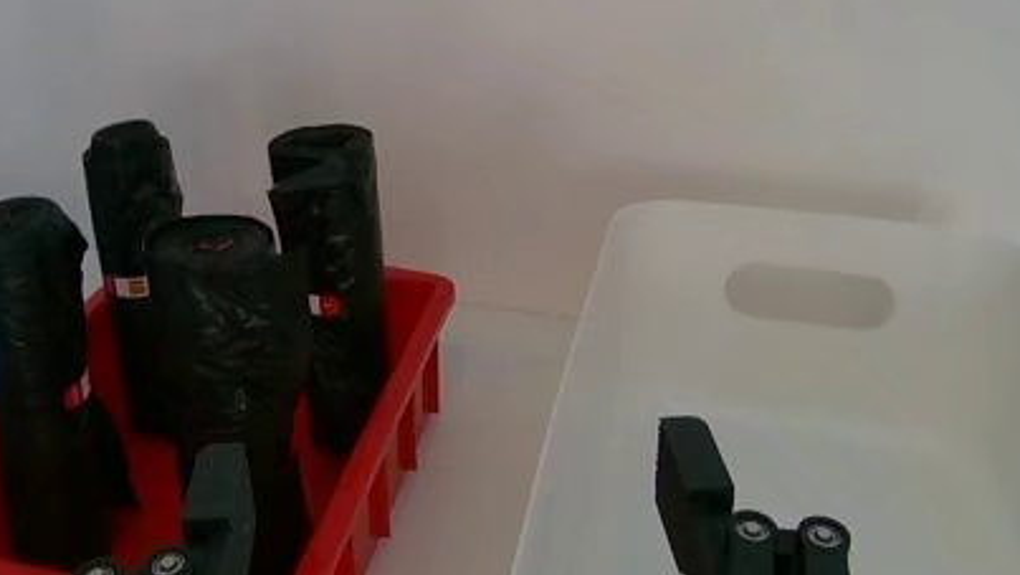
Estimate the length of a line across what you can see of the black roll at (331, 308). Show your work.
True size ≈ 15.9 cm
Edges: (318, 128), (343, 454)
Apparent size = √((343 - 318)² + (454 - 128)²) = 327 px
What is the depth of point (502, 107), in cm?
57.5
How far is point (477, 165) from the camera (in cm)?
59.4
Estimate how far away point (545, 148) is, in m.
0.577
